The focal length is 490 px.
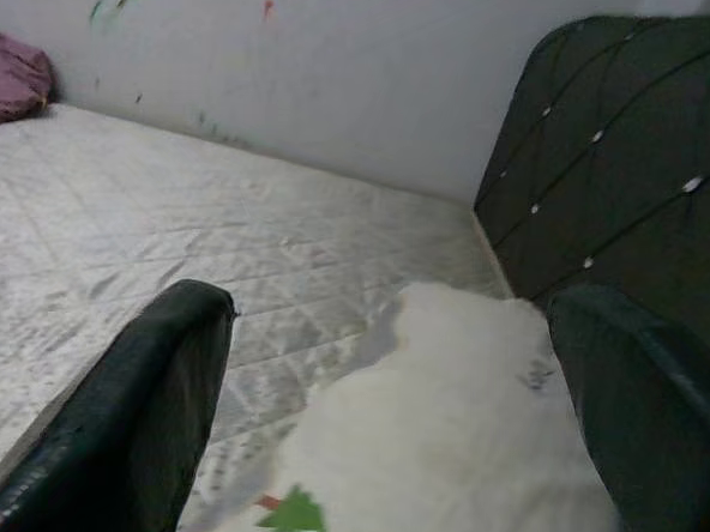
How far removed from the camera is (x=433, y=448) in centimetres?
39.7

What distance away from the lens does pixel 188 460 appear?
0.079 meters

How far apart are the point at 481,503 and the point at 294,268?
1.881 ft

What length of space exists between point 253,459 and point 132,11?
1.235m

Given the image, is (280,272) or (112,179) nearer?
(280,272)

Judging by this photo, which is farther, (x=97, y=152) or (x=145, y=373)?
(x=97, y=152)

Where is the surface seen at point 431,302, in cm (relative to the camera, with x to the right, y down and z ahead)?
(9.7, 4.6, 62.8)

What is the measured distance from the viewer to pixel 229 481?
48.1 centimetres

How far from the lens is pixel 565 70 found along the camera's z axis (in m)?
0.987

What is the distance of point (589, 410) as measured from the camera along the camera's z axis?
9.0 centimetres

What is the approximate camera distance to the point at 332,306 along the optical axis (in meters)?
0.794

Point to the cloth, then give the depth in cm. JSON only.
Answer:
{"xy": [452, 442], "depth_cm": 40.4}

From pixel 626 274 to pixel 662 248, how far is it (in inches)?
2.56

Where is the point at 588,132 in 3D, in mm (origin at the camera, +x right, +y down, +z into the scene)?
(395, -227, 832)

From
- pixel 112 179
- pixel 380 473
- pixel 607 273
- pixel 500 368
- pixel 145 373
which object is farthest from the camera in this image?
pixel 112 179

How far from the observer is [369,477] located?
1.216ft

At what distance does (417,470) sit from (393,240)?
28.55 inches

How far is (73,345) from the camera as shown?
58.7cm
